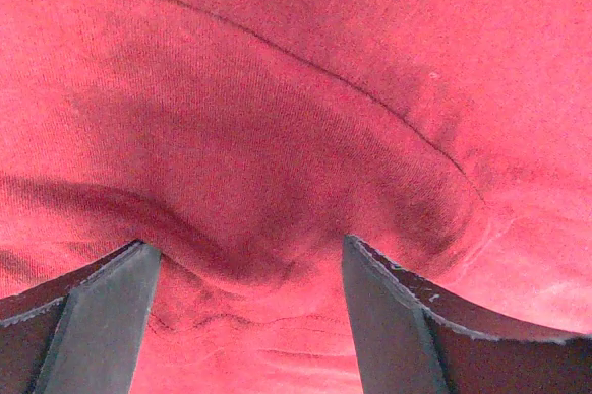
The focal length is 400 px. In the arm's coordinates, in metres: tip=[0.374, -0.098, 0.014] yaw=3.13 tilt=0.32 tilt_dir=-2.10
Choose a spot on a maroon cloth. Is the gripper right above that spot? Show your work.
Maroon cloth: pixel (236, 108)
Going straight down, the gripper lands at: (249, 241)
Error right in the picture ~ -0.004 m
Error up in the picture ~ 0.053 m
Picture right, in the arm's axes = (cos(yaw), sin(yaw)) = (cos(3.13), sin(3.13)) = (-1.000, 0.012)
Picture up, in the arm's axes = (-sin(yaw), cos(yaw)) = (-0.012, -1.000)
Move = error right * picture right + error up * picture up = -0.004 * (-1.000, 0.012) + 0.053 * (-0.012, -1.000) = (0.003, -0.053) m
Goal = tip + move = (0.374, -0.098) + (0.003, -0.053) = (0.377, -0.151) m
Length of the move = sqrt(0.003**2 + (-0.053)**2) = 0.053 m
Lined up (within 0.02 m)? 0.053 >= 0.02, so no
